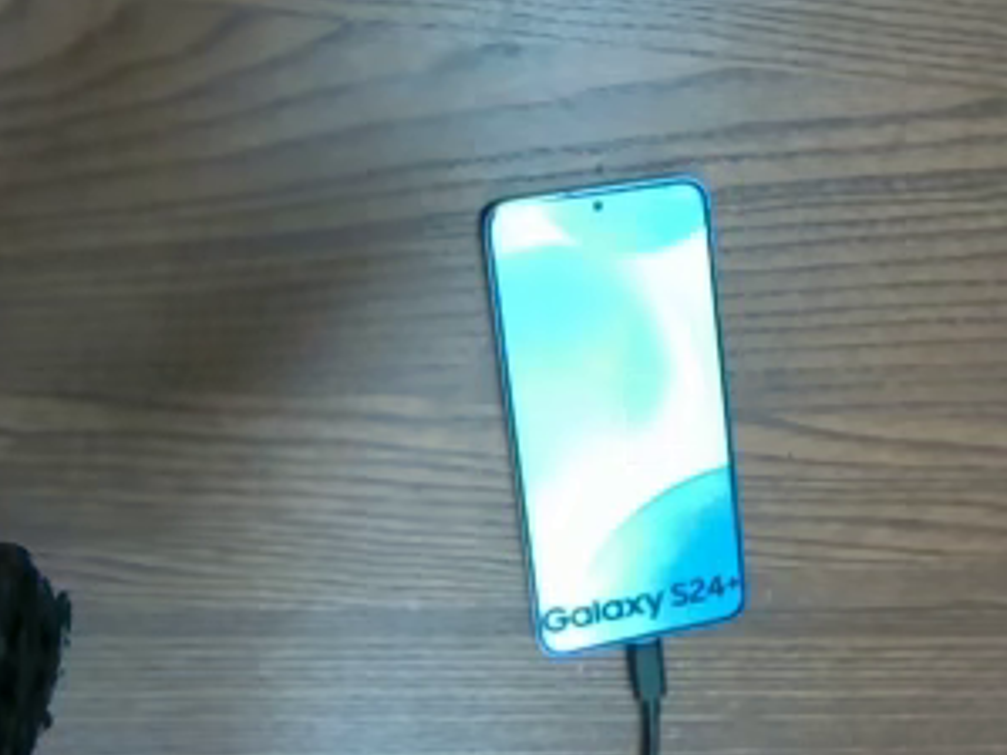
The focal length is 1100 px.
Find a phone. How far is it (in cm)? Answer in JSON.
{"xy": [601, 267], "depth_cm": 36.2}
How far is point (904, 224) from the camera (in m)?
0.393
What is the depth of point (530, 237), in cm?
35.5
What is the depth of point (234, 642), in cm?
36.1
